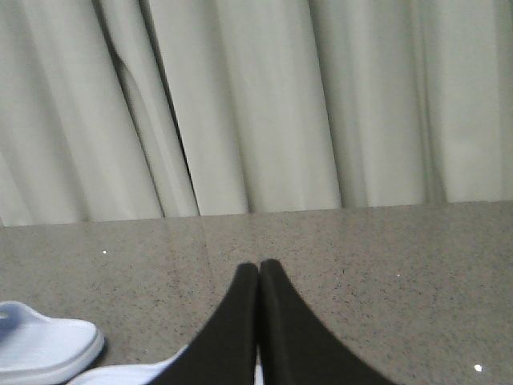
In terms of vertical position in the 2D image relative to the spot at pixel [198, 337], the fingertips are further up.
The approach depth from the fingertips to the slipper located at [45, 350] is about 9.9 inches.
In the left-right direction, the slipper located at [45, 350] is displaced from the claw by 9.2 inches to the left.
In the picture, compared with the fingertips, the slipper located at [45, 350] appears lower.
